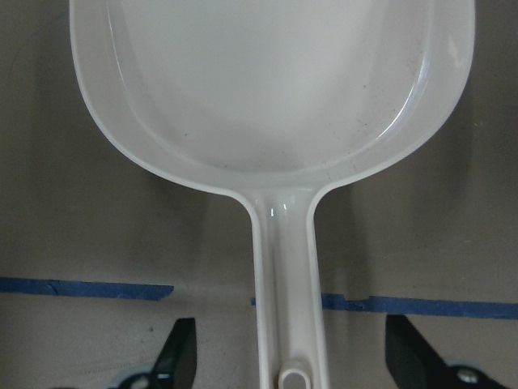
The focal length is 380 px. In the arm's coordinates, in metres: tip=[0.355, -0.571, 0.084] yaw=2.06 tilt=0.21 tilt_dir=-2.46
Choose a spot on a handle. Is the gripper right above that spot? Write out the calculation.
Handle: pixel (284, 268)
Spot straight below the gripper: (287, 325)
Error right in the image ≈ -0.001 m
Error up in the image ≈ 0.026 m
Image right, in the arm's axes = (cos(yaw), sin(yaw)) = (cos(2.06), sin(2.06)) = (-0.470, 0.883)
Image up, in the arm's axes = (-sin(yaw), cos(yaw)) = (-0.883, -0.470)
Move = error right × image right + error up × image up = -0.001 × (-0.470, 0.883) + 0.026 × (-0.883, -0.470) = (-0.022, -0.013) m
Target = tip + move = (0.355, -0.571) + (-0.022, -0.013) = (0.333, -0.584) m
Length of the move = √((-0.022)² + (-0.013)²) = 0.026 m
Lined up (within 0.02 m)? 0.026 ≥ 0.02, so no
